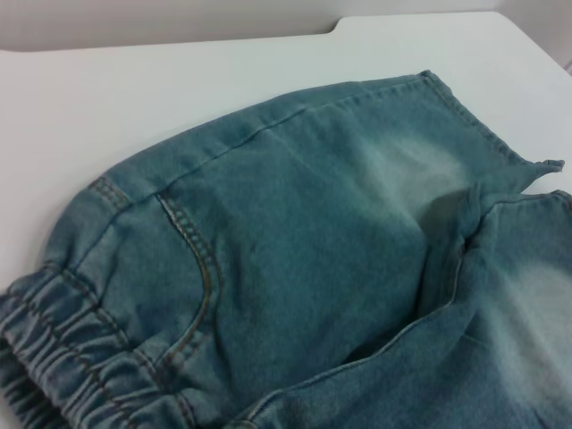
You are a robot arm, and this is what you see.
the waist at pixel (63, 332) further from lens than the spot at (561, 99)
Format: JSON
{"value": false}
